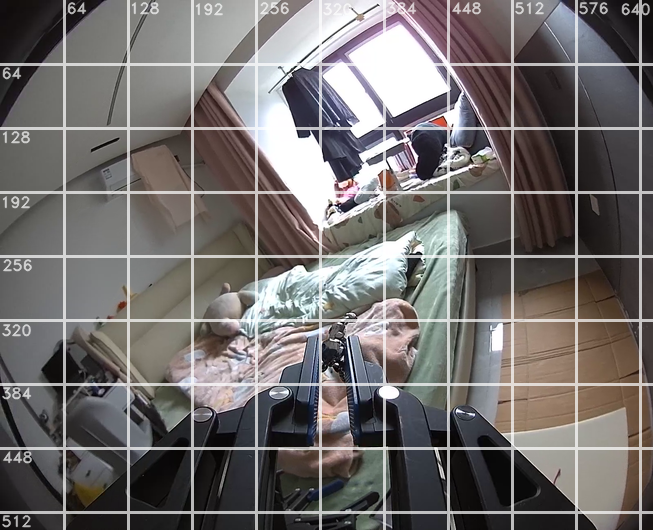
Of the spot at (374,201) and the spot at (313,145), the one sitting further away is the spot at (313,145).
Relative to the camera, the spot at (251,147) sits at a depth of 1.9 m.
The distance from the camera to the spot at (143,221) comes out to 1.8 m.
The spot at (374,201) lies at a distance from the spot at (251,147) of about 1.1 m.
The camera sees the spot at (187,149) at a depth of 2.2 m.
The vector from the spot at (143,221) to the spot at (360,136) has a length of 2.3 m.
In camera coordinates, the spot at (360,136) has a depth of 2.4 m.
